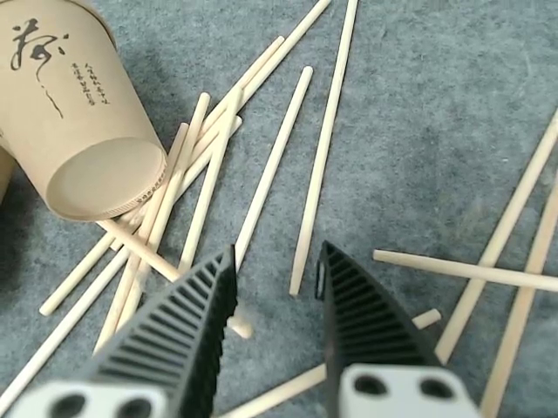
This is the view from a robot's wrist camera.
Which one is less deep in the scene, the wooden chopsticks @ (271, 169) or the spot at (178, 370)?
the spot at (178, 370)
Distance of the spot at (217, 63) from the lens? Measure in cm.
23 cm
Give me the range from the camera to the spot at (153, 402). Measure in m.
0.07 m
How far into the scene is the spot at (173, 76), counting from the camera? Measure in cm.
23 cm
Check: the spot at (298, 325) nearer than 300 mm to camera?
yep
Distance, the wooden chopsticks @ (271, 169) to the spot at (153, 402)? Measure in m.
0.14 m
